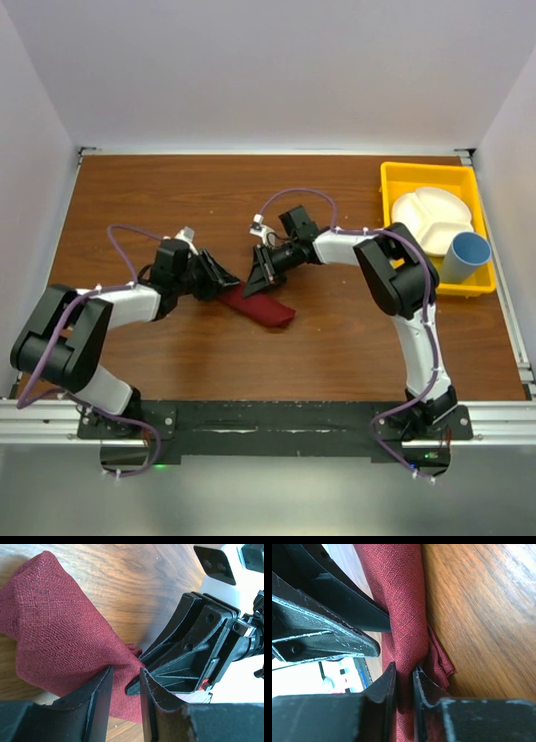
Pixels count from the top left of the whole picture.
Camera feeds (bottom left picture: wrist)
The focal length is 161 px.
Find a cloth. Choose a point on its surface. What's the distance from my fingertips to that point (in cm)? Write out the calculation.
Where the fingertips would meet: at (125, 671), depth ≈ 14.8 cm
Cloth: at (61, 634), depth ≈ 9.8 cm
Ahead = object depth − fingertip depth = 9.8 − 14.8 = -5.0 cm
Right of the fingertips ≈ -3.7 cm
Down from the fingertips ≈ -3.0 cm
Total distance = √(ahead² + right² + down²) = √((-5.0)² + (-3.7)² + (-3.0)²) = 6.9 cm
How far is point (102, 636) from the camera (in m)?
0.120
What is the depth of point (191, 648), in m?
0.149
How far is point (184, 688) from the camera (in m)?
0.179
